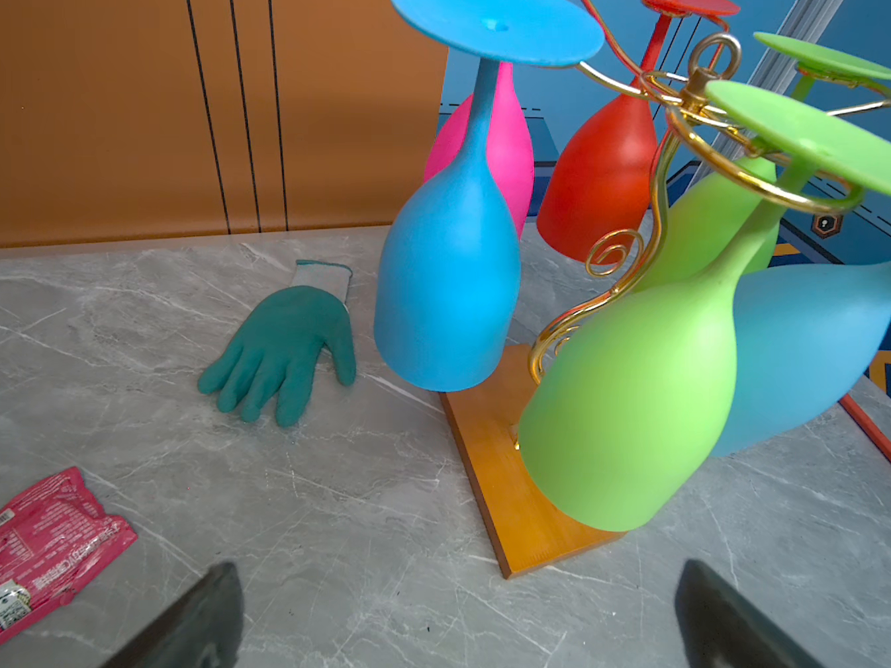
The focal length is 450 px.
Question: Suppose a fan blew on the pink packet at 51,540 from the side that faces away from the centre of the picture. Which way would it get pushed, right or left?
A: right B: left
Answer: A

Question: Sliding the green glove straight sideways out of the frame, which way is the longer trip, right or left?
A: left B: right
Answer: B

Question: If the arm was aimed at the green glove but stopped at the pink packet at 51,540, on which side of its target did it miss, right or left?
A: left B: right
Answer: A

Question: To touch the green glove, would the camera have to travel farther than the pink packet at 51,540 is from it?
A: yes B: no
Answer: A

Question: With focus locked on the green glove, does the pink packet at 51,540 sit behind the focus or in front of the focus?
A: behind the focus B: in front of the focus
Answer: B

